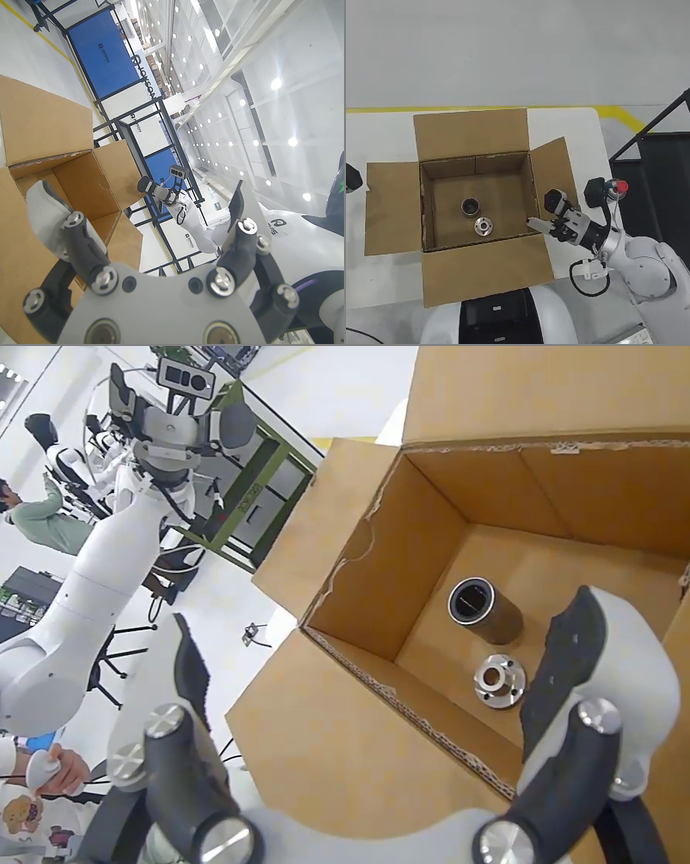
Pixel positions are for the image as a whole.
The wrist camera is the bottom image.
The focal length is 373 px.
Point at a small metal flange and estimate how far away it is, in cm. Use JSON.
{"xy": [497, 681], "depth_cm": 38.7}
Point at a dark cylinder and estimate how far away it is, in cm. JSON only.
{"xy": [484, 610], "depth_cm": 35.1}
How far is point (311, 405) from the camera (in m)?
2.996
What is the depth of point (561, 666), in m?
0.088
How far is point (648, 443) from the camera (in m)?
0.220
